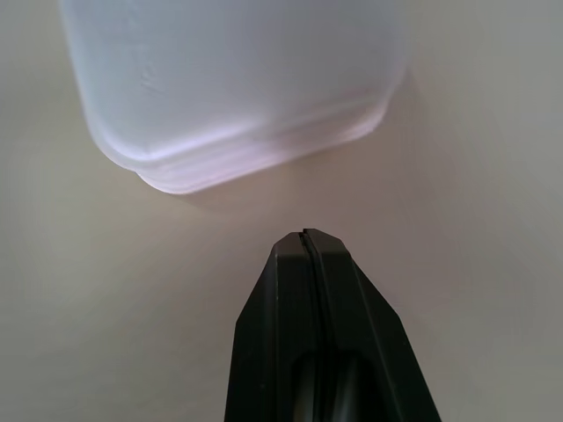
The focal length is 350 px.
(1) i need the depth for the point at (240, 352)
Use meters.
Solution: ~0.060m
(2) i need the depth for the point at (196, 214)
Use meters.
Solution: ~0.114m
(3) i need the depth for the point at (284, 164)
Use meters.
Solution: ~0.117m
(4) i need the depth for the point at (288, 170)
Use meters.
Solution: ~0.117m
